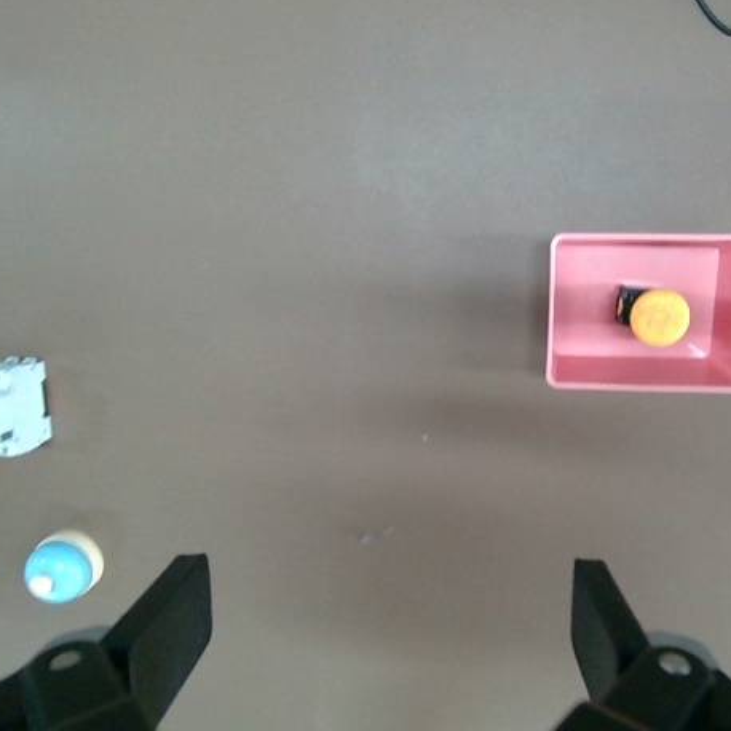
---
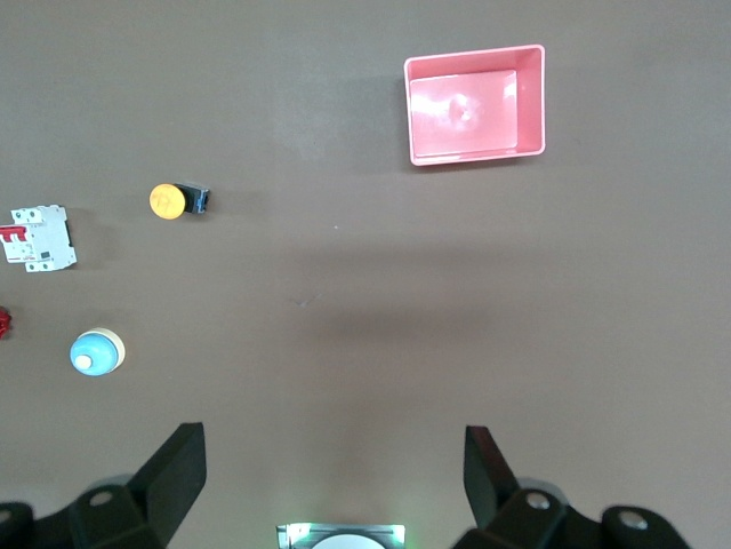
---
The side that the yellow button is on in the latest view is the left.
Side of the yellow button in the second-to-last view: right.
